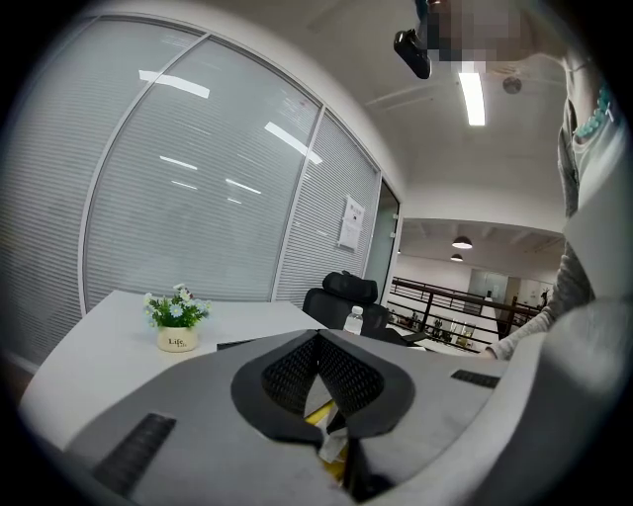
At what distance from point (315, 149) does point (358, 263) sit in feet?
3.954

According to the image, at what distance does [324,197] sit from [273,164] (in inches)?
19.06

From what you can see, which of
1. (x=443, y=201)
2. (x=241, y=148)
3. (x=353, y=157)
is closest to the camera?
(x=241, y=148)

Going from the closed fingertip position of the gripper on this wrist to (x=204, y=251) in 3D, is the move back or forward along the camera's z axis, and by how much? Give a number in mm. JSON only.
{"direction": "forward", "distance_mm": 554}

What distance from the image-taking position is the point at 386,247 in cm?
245.6

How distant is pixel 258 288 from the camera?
0.896 meters

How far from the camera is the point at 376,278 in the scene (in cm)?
246.9

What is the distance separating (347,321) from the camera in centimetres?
55.3

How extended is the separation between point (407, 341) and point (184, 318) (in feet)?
4.143

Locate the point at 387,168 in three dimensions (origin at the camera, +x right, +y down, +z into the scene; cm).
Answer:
(99.0, -123.1, 183.8)

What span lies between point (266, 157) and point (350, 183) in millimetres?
867

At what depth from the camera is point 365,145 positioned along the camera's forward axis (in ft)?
4.680

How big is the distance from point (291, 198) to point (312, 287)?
0.704m

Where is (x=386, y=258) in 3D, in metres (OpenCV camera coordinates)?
(1.193, 0.067, 2.457)

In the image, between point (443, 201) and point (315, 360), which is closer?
point (315, 360)

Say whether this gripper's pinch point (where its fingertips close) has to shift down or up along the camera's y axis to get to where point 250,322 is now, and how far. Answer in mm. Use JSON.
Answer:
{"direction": "down", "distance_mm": 252}

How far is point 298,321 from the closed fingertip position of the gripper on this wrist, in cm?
69.7

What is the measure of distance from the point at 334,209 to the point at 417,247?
4733 millimetres

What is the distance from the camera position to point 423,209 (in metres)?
2.231

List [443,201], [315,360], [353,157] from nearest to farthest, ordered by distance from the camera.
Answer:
[315,360], [353,157], [443,201]

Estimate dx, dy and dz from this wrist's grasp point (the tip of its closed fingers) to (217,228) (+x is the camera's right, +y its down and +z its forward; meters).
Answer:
(-0.539, -0.191, 0.585)

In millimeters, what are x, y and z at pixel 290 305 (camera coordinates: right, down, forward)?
(-180, 338, 941)

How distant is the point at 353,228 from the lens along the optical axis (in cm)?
147.3

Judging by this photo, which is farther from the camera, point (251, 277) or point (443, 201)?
point (443, 201)

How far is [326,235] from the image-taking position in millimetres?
1244

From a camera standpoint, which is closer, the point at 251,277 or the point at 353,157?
the point at 251,277

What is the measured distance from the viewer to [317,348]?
10.0 cm
